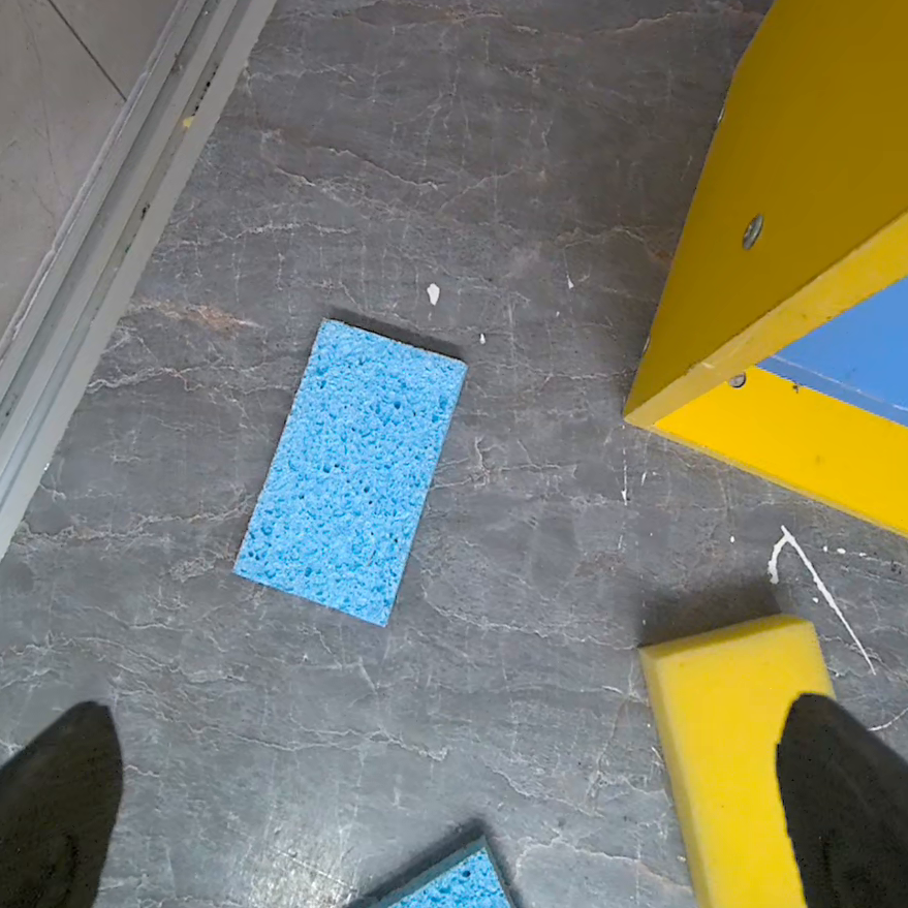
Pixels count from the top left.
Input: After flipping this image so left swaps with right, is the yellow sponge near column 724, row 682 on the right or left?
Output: left
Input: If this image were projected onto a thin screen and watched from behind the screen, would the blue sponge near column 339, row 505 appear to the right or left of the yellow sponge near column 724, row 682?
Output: right
